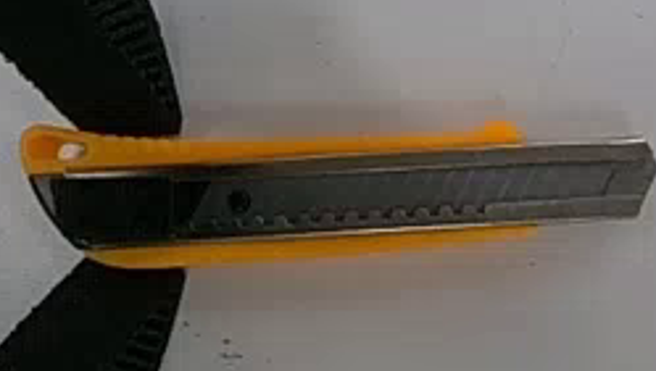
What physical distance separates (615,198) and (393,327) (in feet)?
0.198

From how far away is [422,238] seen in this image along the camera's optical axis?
0.439 ft

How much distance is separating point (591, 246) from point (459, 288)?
3.3cm

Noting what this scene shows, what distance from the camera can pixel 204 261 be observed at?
0.474ft

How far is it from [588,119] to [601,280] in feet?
0.127

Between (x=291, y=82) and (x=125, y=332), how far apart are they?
0.232 feet

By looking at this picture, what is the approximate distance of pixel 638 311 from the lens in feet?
0.408

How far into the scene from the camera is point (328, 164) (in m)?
0.140

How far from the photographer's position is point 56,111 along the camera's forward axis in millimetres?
158

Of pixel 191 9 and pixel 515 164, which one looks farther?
pixel 191 9

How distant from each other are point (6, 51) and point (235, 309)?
0.078m

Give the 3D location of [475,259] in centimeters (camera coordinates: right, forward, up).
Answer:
(3.5, 13.3, -1.8)

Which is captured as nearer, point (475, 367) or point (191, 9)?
point (475, 367)

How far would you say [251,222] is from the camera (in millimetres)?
143

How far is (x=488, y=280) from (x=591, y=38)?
0.211ft

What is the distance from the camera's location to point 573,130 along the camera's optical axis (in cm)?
13.1

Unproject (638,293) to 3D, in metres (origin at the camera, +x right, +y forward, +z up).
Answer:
(0.073, 0.125, -0.025)

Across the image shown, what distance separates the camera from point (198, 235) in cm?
14.3

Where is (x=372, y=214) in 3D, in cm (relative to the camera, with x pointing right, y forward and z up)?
(1.1, 14.0, -0.7)

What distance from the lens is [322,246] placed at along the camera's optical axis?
0.469 ft
